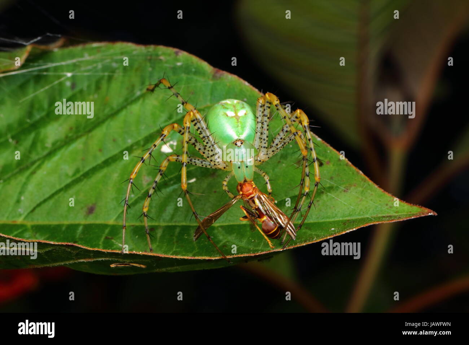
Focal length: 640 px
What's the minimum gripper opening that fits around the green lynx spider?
about 39 millimeters
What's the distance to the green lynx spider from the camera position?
about 139 millimeters
